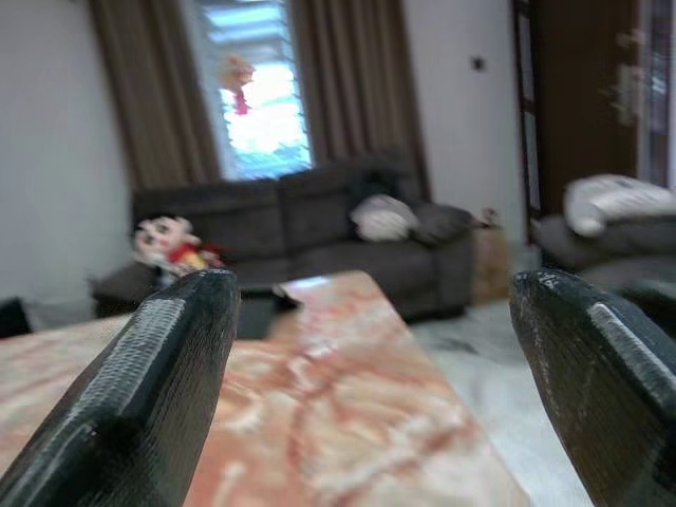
Prompt: Find the depth of the point at <368, 442>. (in millimeters)
Response: 362 mm

Prompt: I'd like the distance from the camera to the point at <348, 380>. (in millimeters)
Response: 464 mm

Prompt: Calculate the distance from the point at <421, 377> to the point at <300, 305>. (in millimeters)
Response: 308 mm

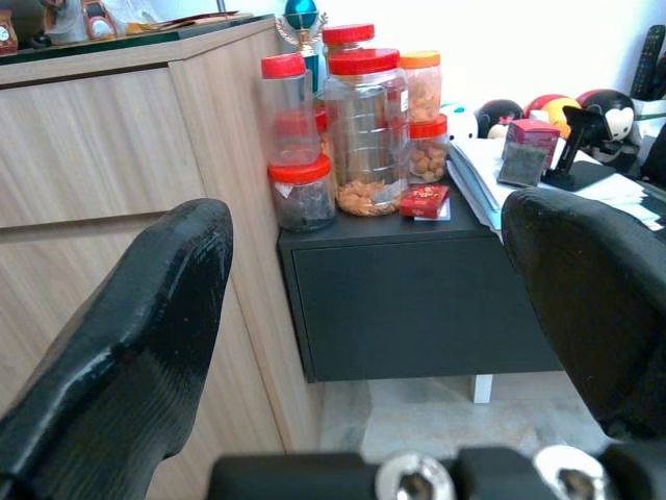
Prompt: Find the depth of the point at <555, 45>. (in millimeters)
Response: 885 mm

Prompt: I'd like the distance from the camera to the point at <39, 252>. (in millimeters)
Response: 503 mm

Prompt: Calculate the distance from the point at <555, 45> to the point at <303, 368>. (in millimeters)
Response: 843 mm

